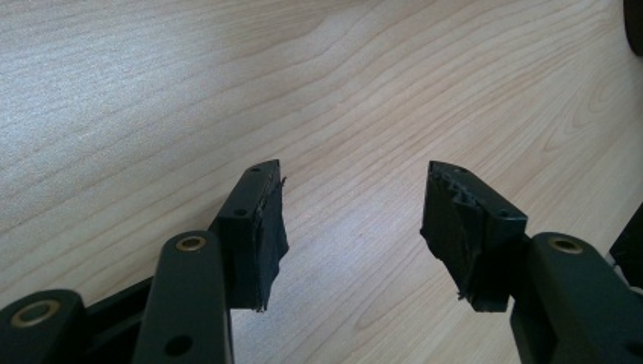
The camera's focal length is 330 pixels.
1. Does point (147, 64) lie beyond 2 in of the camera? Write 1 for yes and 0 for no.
1
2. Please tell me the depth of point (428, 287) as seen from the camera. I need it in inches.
6.9
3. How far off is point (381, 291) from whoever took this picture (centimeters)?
16.0
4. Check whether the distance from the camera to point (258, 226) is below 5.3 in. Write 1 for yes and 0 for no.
1
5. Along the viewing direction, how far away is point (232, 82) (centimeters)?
12.2
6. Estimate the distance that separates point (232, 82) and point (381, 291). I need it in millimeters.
116
